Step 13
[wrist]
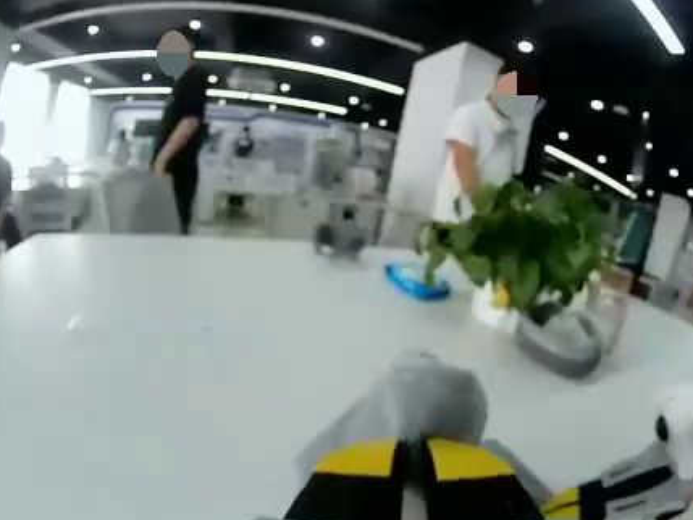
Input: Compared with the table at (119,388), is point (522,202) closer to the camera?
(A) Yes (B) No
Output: (B) No
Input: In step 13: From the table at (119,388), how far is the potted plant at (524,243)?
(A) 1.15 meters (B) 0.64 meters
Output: (B) 0.64 meters
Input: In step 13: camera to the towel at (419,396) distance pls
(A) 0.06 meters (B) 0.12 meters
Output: (B) 0.12 meters
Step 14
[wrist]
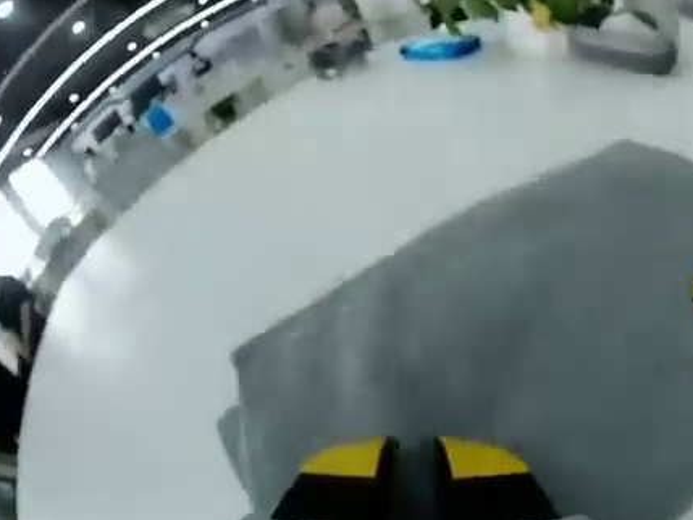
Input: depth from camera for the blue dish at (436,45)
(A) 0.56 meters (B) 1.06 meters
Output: (A) 0.56 meters
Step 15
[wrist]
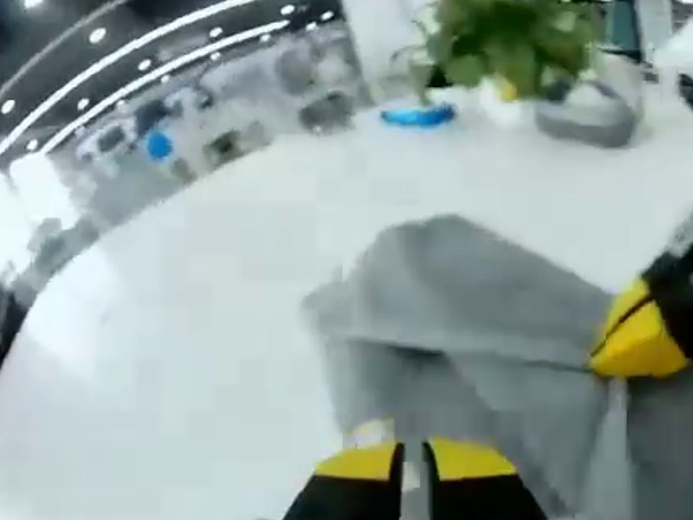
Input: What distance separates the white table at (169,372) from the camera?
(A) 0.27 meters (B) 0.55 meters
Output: (A) 0.27 meters
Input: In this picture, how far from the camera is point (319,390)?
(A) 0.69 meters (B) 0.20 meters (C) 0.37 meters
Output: (B) 0.20 meters
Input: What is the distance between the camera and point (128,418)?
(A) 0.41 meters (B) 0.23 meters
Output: (B) 0.23 meters
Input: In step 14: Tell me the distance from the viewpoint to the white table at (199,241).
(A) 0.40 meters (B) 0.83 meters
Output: (A) 0.40 meters
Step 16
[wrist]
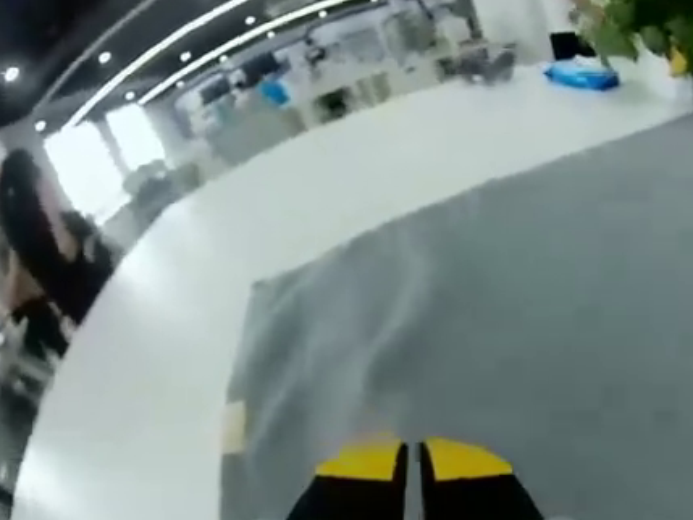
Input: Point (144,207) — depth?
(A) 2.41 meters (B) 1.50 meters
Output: (A) 2.41 meters
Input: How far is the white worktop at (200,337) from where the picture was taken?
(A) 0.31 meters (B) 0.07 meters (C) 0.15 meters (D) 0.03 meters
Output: (A) 0.31 meters
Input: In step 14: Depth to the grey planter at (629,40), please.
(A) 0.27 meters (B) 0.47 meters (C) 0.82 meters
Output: (A) 0.27 meters
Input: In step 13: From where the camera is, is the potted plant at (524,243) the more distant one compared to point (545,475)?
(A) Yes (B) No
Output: (A) Yes
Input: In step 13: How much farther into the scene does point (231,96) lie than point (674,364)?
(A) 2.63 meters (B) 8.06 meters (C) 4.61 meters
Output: (C) 4.61 meters
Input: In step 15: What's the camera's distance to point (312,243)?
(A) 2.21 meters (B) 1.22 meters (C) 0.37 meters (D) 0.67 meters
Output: (C) 0.37 meters
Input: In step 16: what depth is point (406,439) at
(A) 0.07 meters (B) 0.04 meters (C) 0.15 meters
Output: (C) 0.15 meters
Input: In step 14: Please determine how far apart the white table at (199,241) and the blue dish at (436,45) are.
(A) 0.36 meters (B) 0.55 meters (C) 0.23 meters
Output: (B) 0.55 meters
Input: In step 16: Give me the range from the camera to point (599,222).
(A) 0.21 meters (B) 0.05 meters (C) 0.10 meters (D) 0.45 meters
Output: (A) 0.21 meters
